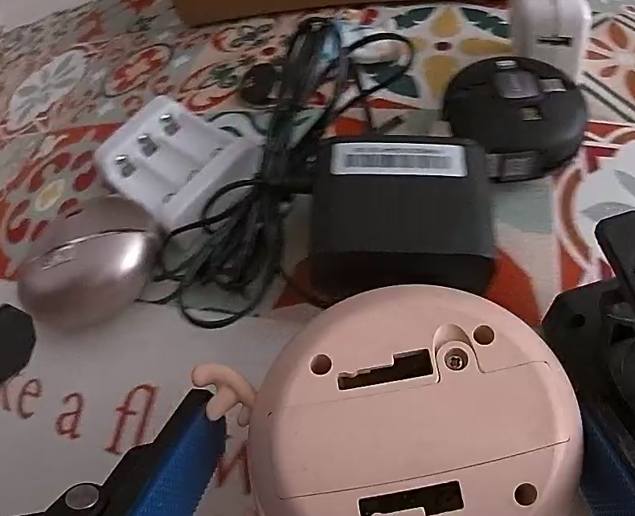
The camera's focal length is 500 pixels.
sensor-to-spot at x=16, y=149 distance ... 10.6 inches
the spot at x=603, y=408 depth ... 3.6 inches
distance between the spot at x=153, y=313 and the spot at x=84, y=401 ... 1.6 inches
